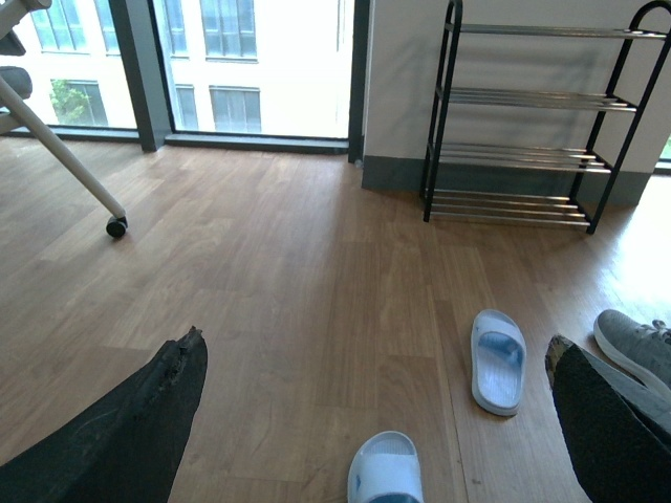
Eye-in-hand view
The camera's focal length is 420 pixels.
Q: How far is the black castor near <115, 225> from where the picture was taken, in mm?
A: 1143 millimeters
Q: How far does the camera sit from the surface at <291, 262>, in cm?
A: 103.9 centimeters
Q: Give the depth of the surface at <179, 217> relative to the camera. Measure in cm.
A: 124.7 centimeters
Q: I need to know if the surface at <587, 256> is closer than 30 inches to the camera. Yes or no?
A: no
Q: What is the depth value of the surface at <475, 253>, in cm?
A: 107.9 centimeters
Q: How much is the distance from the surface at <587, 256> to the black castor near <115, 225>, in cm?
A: 125.6 centimeters
